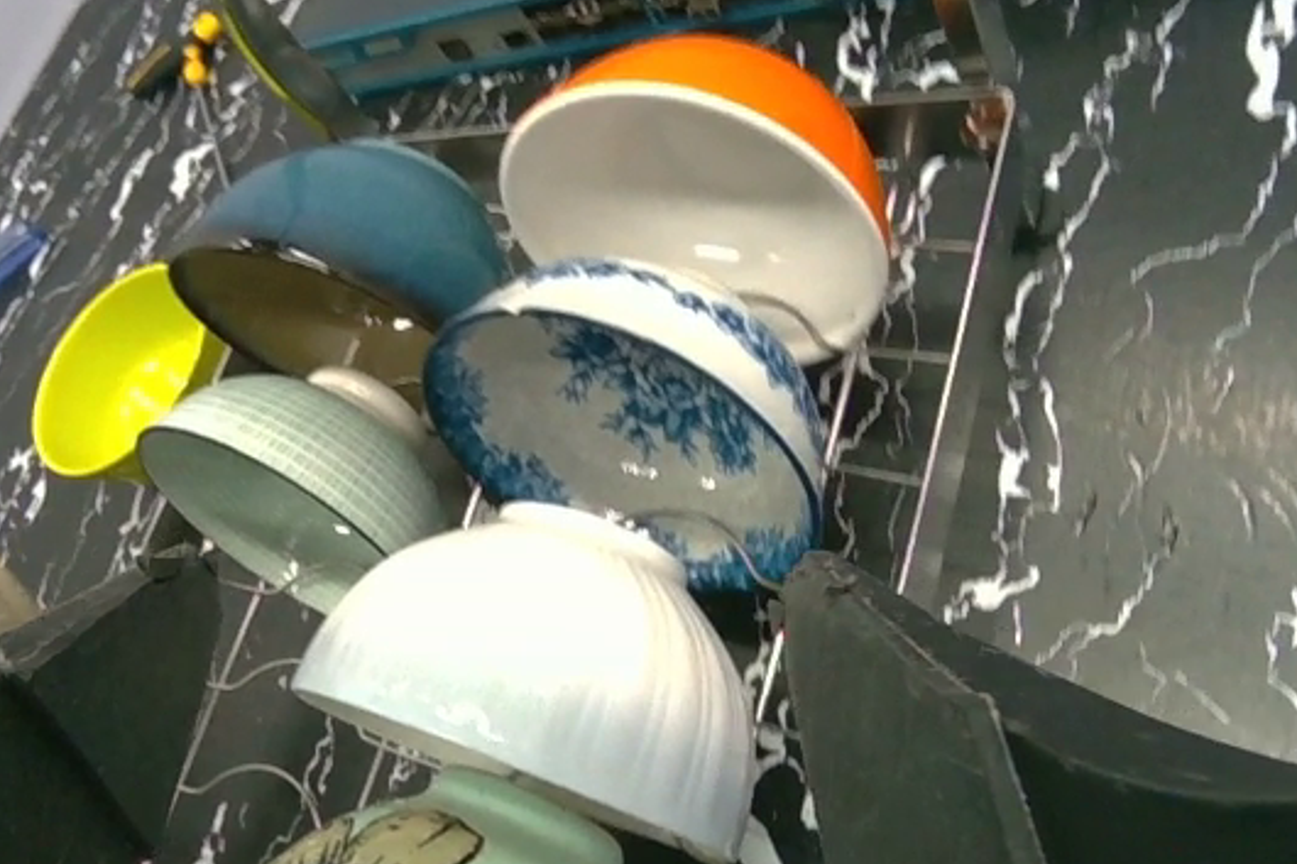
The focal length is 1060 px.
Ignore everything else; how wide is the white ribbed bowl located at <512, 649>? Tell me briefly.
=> About 9.7 cm.
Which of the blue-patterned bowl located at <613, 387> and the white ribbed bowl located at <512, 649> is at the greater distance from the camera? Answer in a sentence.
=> The farther one is the blue-patterned bowl.
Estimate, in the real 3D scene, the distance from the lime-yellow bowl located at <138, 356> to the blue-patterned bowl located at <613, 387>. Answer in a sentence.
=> It comes to 32.1 cm.
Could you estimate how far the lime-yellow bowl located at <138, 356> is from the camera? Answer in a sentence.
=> The depth is 55.4 cm.
